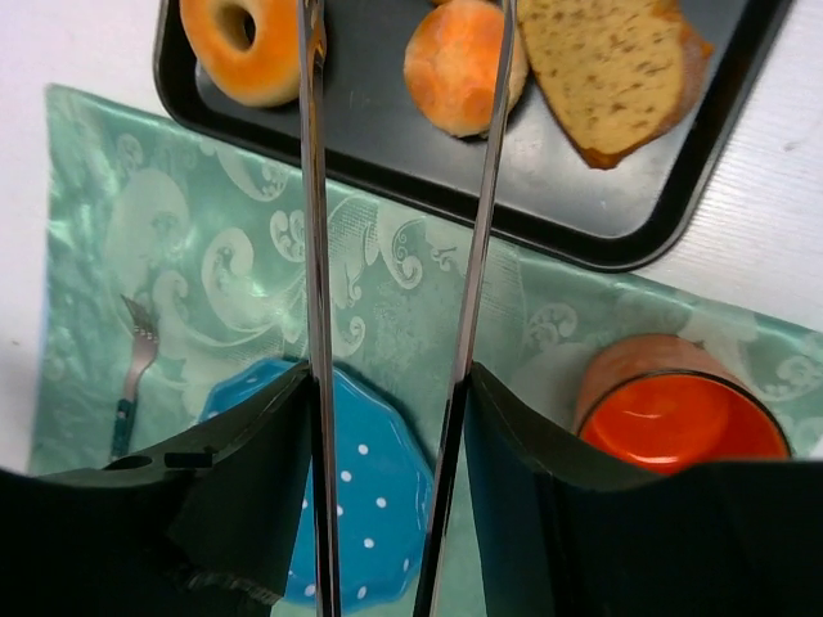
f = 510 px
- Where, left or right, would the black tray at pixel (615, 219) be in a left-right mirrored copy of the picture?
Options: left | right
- left
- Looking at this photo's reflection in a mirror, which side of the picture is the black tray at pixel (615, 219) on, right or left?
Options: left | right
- left
